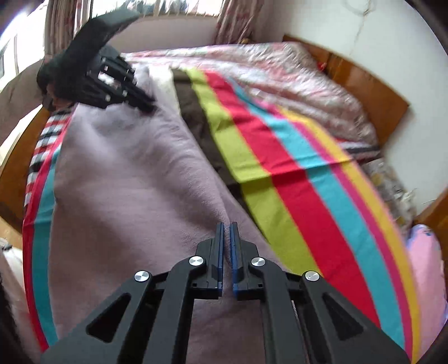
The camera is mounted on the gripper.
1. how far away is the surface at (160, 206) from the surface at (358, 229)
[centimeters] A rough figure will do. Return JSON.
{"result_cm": 25}
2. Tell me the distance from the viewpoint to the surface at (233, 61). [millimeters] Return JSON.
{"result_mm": 1052}
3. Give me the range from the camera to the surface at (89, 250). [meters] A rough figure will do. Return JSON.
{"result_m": 0.10}
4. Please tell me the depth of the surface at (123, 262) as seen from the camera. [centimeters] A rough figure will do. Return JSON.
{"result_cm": 11}
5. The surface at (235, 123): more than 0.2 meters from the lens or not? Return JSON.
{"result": true}
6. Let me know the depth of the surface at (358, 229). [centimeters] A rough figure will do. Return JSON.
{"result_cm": 19}
